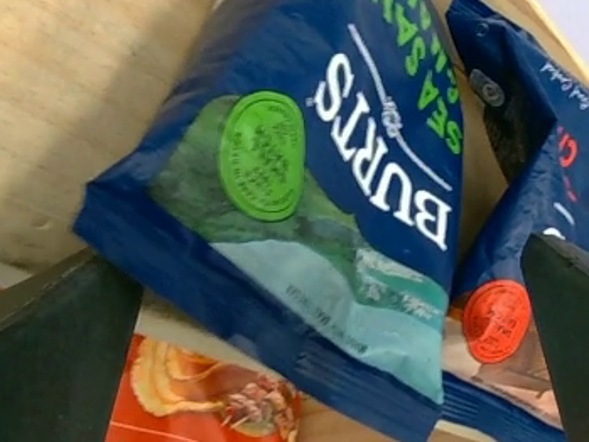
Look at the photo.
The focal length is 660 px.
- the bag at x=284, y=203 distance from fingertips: 20 millimetres
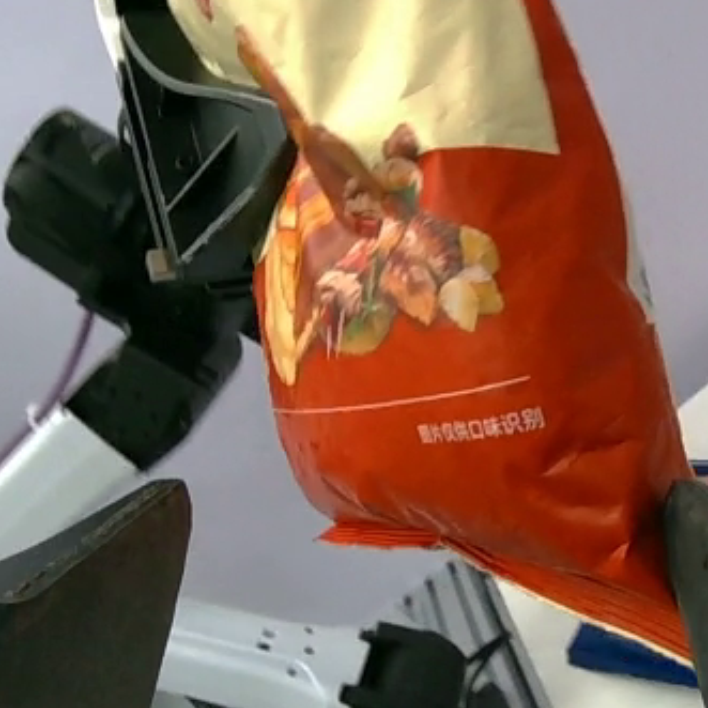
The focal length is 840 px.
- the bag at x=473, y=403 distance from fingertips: 23 millimetres
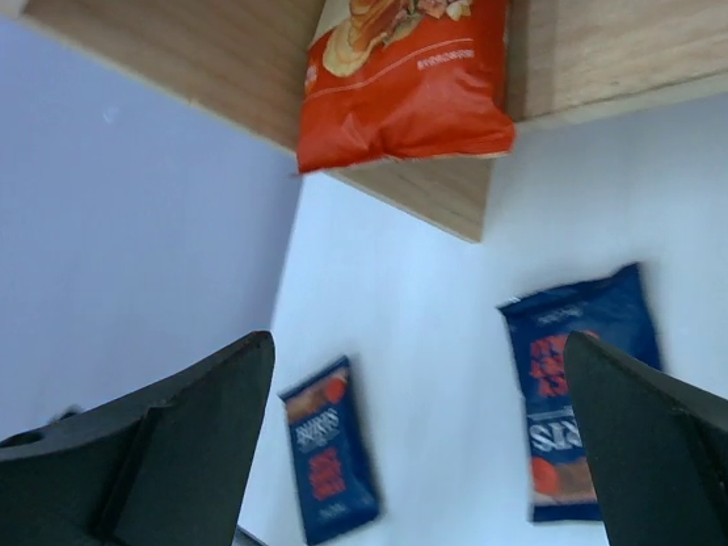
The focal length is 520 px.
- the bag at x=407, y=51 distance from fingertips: 197 millimetres
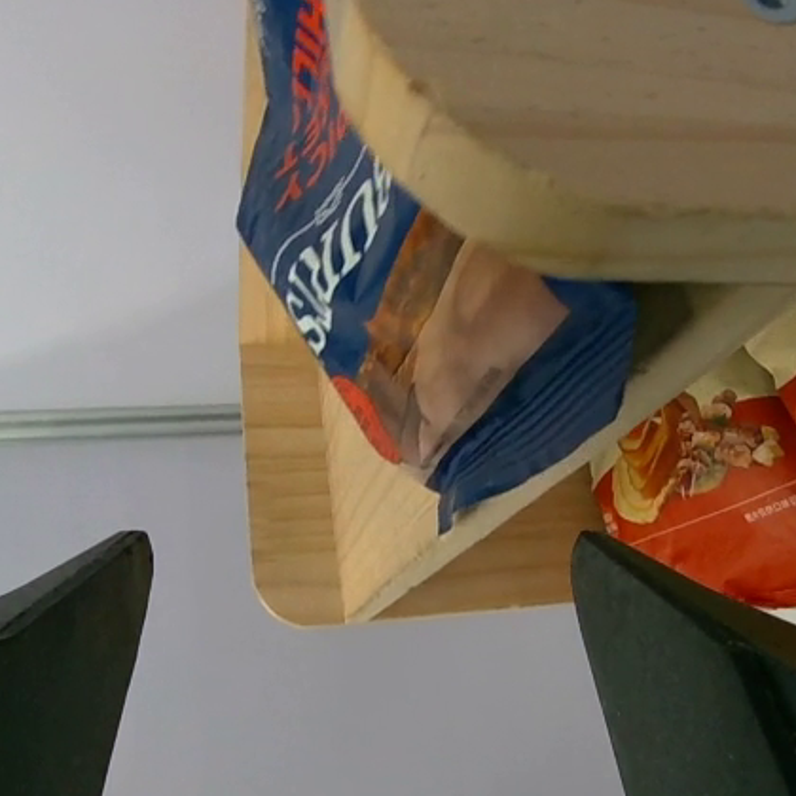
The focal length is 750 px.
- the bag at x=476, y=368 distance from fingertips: 43 millimetres
